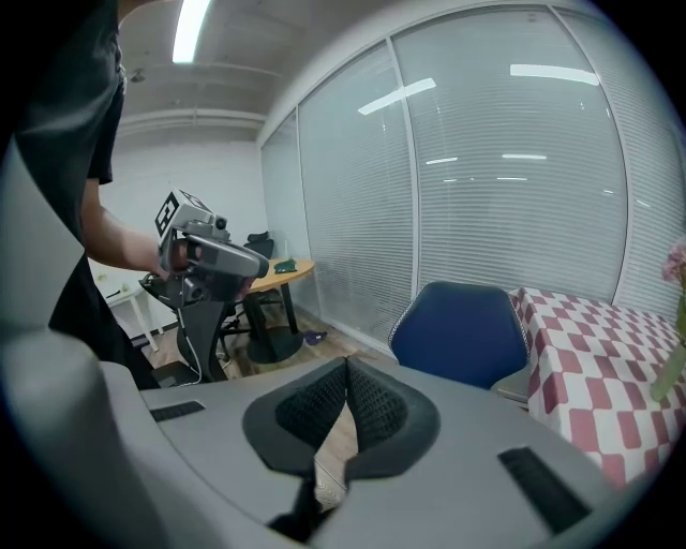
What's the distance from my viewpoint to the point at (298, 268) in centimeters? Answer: 118.0 cm
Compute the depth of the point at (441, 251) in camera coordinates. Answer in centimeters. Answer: 80.8 cm
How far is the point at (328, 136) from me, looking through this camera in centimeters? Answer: 108.8 cm
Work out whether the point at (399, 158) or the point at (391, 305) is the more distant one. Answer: The point at (391, 305)
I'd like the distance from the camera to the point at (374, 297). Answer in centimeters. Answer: 123.1 cm
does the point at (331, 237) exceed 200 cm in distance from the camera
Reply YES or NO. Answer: NO
